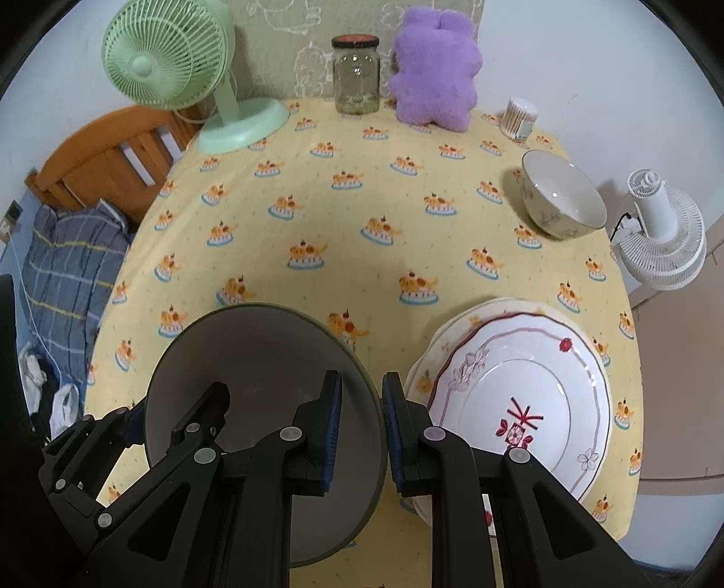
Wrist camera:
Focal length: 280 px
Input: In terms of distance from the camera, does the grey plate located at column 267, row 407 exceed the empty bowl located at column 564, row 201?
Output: No.
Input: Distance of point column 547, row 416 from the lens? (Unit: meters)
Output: About 0.187 meters.
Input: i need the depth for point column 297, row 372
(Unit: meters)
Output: About 0.136 meters.
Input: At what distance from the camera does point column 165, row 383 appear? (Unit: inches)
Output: About 4.7 inches.
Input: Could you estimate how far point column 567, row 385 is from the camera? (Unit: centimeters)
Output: About 18.9 centimeters.
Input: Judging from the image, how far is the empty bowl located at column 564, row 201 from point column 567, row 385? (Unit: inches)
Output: About 9.5 inches.
